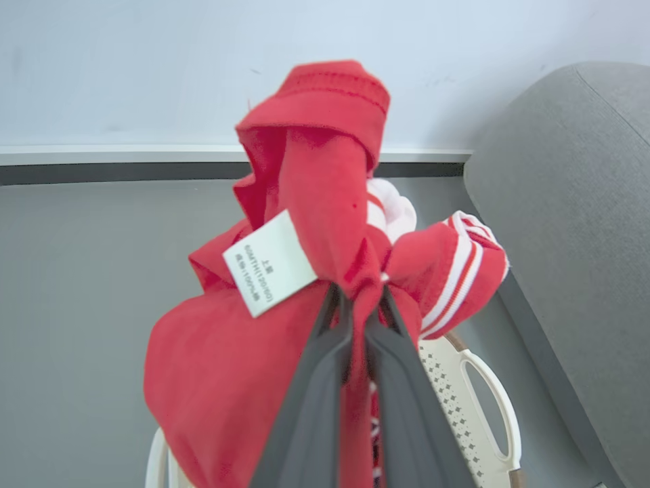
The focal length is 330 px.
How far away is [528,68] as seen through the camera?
0.519 m

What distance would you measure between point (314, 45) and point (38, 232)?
1.479 ft

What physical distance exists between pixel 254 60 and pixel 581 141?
40.4 cm

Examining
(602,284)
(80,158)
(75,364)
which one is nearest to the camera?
(602,284)

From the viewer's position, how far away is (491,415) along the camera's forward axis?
1.419ft

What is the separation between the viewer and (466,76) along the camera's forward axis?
1.678ft

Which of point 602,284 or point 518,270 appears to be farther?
point 518,270

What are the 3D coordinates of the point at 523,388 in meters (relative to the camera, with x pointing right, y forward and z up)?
(0.282, 0.459, -0.207)

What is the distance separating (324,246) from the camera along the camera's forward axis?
0.310 ft

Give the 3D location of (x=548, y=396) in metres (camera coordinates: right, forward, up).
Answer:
(0.319, 0.458, -0.219)

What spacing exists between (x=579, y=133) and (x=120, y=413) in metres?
0.600

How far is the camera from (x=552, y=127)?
1.251ft

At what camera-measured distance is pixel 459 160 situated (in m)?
0.662

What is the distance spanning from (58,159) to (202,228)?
21.3 cm

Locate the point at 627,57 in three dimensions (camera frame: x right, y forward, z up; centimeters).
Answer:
(54.2, 53.6, 33.6)

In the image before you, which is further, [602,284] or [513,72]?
[513,72]

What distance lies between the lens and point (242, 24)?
38.5 centimetres

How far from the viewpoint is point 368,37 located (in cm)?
42.7

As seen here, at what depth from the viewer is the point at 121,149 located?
0.492m

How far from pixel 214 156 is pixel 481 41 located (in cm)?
43.7

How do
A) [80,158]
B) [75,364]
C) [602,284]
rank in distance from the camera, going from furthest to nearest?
[80,158] → [75,364] → [602,284]

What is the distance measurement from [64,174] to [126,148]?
0.102 m

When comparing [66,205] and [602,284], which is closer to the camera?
[602,284]
